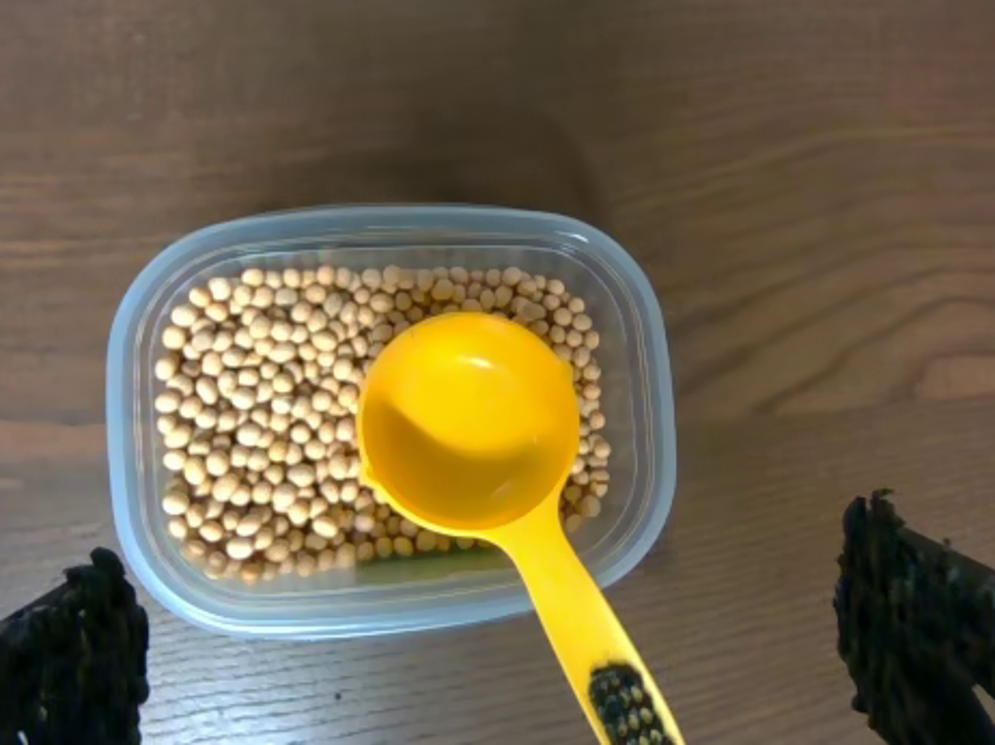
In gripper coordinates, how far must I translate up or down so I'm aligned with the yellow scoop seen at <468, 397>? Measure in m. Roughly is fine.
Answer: Down: 0.03 metres
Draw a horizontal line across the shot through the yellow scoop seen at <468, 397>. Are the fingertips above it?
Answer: No
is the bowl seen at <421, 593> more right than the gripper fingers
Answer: No
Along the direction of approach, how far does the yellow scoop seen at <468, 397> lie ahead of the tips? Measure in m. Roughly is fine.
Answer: About 0.12 metres
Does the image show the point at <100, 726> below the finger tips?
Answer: Yes
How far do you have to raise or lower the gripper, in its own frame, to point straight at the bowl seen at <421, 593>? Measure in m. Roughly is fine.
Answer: Down: 0.08 metres
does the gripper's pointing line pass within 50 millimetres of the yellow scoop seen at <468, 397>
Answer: Yes
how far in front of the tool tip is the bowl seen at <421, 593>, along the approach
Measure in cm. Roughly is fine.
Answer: About 8 centimetres
